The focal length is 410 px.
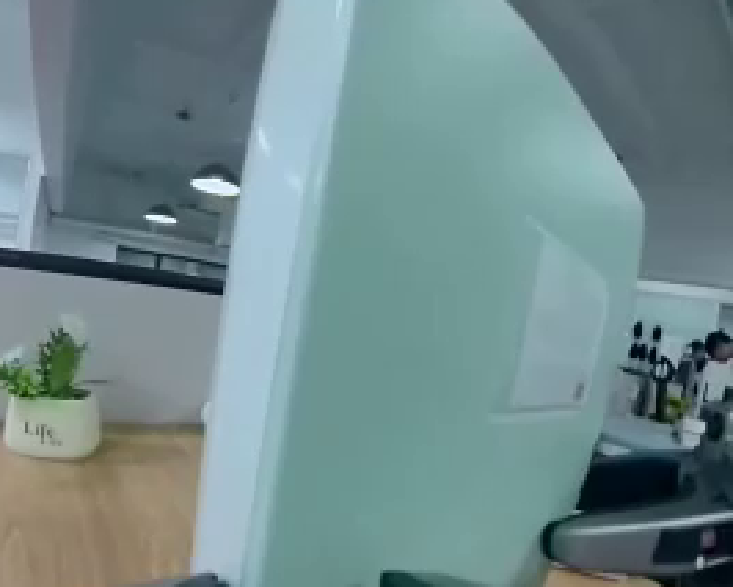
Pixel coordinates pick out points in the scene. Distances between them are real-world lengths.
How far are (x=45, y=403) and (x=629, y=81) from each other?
4378 mm

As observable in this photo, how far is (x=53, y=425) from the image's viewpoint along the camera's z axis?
0.39 metres

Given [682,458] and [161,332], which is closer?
[682,458]

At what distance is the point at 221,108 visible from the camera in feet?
14.26

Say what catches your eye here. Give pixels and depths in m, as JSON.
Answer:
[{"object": "green box", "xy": [406, 310], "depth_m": 0.096}]

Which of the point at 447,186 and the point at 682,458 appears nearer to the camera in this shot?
the point at 447,186

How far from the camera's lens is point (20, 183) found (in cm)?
364.5

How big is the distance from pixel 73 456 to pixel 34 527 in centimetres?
16.1

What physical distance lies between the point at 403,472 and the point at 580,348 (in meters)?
0.09

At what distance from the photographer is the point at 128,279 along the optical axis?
1.915 ft

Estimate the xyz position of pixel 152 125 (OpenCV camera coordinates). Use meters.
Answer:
(-2.391, -2.046, 4.389)

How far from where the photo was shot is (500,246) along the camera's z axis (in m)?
0.12

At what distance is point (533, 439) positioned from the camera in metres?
0.14

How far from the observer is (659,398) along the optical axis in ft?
8.01

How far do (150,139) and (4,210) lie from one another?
6.111 feet

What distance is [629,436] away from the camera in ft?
4.72

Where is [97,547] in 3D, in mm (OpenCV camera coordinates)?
(-222, 207, 258)

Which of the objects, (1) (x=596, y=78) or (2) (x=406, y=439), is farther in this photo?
(1) (x=596, y=78)
